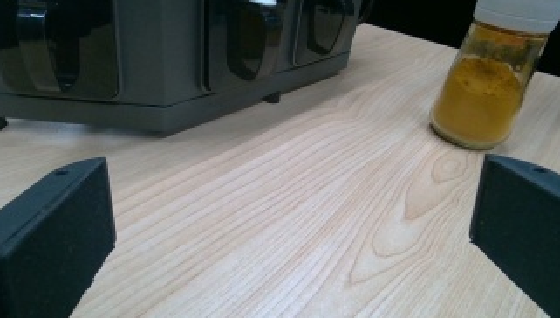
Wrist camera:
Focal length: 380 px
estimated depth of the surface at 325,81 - 45 centimeters
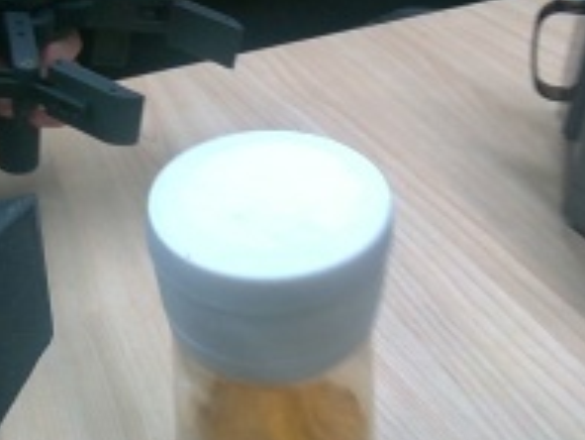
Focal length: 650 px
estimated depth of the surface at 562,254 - 36 centimeters
